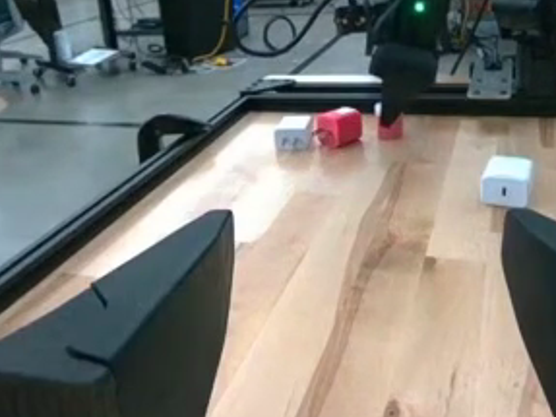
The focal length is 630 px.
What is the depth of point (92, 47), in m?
4.739
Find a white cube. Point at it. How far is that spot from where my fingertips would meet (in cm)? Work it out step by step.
Where the fingertips would meet: at (373, 232), depth ≈ 11.0 cm
White cube: at (510, 171), depth ≈ 52.2 cm
Ahead = object depth - fingertip depth = 52.2 - 11.0 = 41.2 cm
Right of the fingertips ≈ 15.2 cm
Down from the fingertips ≈ 2.2 cm
Straight-line distance = √(ahead² + right² + down²) = √(41.2² + 15.2² + 2.2²) = 44.0 cm
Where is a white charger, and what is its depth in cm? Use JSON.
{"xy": [295, 128], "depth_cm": 67.9}
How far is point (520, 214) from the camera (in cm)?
10.3
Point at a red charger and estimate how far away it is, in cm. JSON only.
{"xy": [338, 125], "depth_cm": 67.4}
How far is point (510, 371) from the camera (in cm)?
34.1
